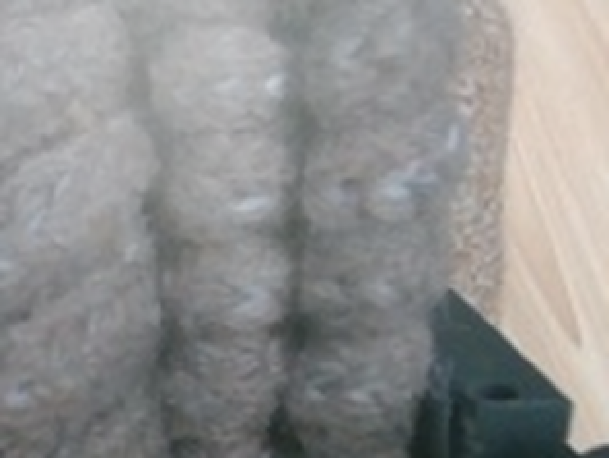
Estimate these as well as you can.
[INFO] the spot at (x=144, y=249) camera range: 3 inches
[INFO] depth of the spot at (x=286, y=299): 3 inches
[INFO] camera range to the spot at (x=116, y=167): 3 inches
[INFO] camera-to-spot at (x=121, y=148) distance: 3 inches
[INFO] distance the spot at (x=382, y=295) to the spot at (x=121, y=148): 1 inch
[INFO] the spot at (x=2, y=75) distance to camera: 3 inches
